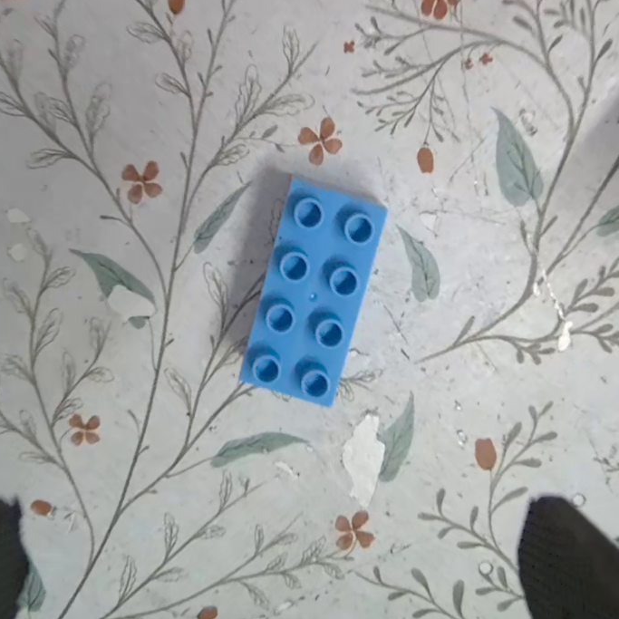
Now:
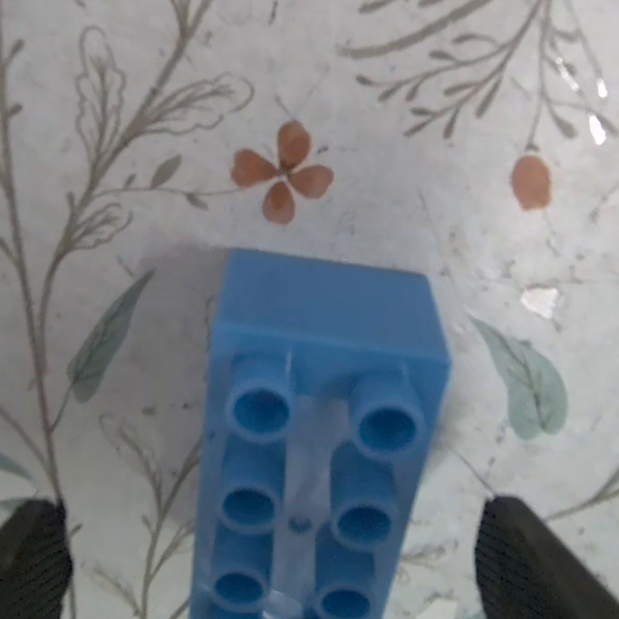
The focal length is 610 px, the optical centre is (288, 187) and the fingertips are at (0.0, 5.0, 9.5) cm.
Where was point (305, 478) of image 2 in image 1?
[312, 288]
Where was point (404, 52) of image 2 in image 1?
[377, 95]
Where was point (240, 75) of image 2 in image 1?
[310, 94]
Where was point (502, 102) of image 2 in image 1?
[414, 122]
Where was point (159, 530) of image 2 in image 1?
[218, 347]
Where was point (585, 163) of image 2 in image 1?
[447, 154]
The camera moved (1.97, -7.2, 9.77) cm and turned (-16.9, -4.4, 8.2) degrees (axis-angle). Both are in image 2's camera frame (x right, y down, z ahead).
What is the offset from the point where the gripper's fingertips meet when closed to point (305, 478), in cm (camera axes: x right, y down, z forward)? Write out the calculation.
In image 1: (312, 288)
Lens distortion: small
Without the rotation = (312, 288) rotated by (16.9, 4.4, -8.2) degrees = (360, 99)
Disparity in y = 99 - 478 = -379 px
Pixels from centre = 99 - 187 = -88 px
Depth = (focal length * move down - pixels from centre * move ahead) / disparity = (610 * (-7.2) - (-88) * 9.77) / (-379) = (-4392 - (-859.76)) / (-379) = -3532.24 / (-379) = 9.3 cm
Right of the camera: about 0.3 cm
Down from the camera: about 4.2 cm
From the fingertips = (right, down, depth) - fingertips = (0.3, 4.2, 9.3) - (0.0, 5.0, 9.5) = (0.3, -0.8, -0.2) cm
Between the fingers? yes
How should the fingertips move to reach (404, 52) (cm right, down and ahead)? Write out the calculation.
In image 1: (377, 95)
Lens distortion: small
Without the rotation = (377, 95) rotated by (16.9, 4.4, -8.2) degrees = (407, -123)
Disparity in y = -123 - 52 = -175 px
Pixels from centre = -123 - 187 = -310 px
Depth = (focal length * move down - pixels from centre * move ahead) / disparity = (610 * (-7.2) - (-310) * 9.77) / (-175) = (-4392 - (-3028.7)) / (-175) = -1363.3 / (-175) = 7.8 cm
Right of the camera = (x - centre x) * depth / focal length = (404 - 288) * 7.8 / 610 = 1.5 cm
Down from the camera = (y - centre y) * depth / focal length = (52 - 187) * 7.8 / 610 = -1.7 cm
From the fingertips = (right, down, depth) - fingertips = (1.5, -1.7, 7.8) - (0.0, 5.0, 9.5) = (1.5, -6.7, -1.7) cm
Between the fingers? no
